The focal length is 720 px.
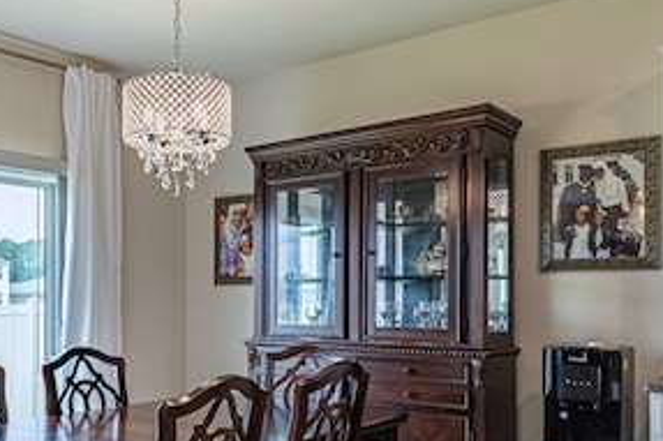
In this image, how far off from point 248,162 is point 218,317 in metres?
1.06

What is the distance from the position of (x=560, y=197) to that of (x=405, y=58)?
3.82 feet

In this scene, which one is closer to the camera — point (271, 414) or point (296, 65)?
point (271, 414)

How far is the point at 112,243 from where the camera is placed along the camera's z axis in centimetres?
432

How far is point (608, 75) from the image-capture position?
383cm

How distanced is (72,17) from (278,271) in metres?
1.78

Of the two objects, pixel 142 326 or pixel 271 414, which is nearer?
pixel 271 414

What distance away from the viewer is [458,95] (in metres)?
4.19

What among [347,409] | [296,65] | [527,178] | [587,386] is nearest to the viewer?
[347,409]

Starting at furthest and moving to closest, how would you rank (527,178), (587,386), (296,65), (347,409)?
(296,65) > (527,178) > (587,386) > (347,409)

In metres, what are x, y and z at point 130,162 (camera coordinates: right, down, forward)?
(-1.32, -0.38, 4.63)

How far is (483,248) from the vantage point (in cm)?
365

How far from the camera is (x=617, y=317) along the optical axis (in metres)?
3.71

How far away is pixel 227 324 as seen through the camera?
4.79 meters

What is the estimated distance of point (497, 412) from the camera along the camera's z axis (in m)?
3.64

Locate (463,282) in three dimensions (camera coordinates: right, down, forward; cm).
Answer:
(59, 31, 363)

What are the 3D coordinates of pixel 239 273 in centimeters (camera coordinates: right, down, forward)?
(-62, 36, 479)

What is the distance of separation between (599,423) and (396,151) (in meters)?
1.56

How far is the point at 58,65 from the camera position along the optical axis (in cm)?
420

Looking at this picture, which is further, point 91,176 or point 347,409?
point 91,176

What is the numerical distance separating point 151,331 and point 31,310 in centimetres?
89

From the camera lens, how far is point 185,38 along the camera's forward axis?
13.4ft

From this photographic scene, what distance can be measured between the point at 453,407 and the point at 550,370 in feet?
1.51
